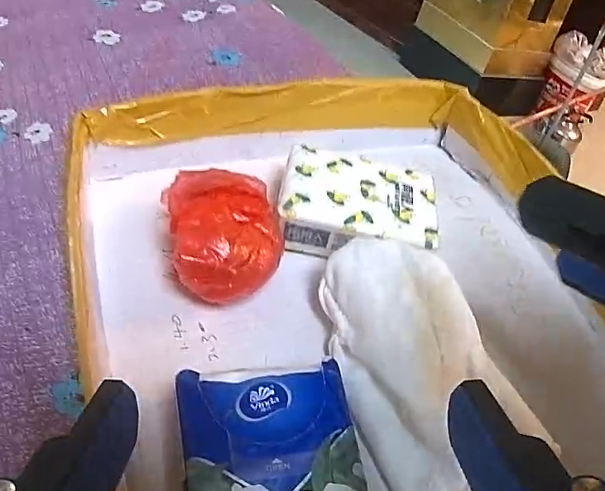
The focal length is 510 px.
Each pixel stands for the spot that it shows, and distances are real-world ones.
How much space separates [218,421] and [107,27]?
356 mm

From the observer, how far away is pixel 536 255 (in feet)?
0.86

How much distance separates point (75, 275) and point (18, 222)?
8.8cm

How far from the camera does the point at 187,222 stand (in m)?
0.19

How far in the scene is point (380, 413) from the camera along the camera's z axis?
0.17 metres

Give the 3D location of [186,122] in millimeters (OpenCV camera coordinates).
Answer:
(-58, -62, 248)

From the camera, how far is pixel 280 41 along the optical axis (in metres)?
0.41

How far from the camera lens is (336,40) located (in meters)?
2.29

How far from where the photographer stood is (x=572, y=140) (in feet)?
6.35

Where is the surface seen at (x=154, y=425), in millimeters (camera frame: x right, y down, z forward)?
(-53, 64, 168)

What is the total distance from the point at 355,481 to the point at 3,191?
21.8cm

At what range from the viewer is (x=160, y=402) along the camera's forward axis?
0.17 m

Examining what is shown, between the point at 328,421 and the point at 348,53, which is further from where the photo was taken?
the point at 348,53

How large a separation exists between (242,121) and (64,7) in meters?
0.28

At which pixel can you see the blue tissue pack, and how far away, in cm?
(279, 483), 13.8 cm

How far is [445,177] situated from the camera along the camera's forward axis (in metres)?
0.29

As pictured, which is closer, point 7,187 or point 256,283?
point 256,283

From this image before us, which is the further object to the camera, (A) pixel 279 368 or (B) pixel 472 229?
(B) pixel 472 229
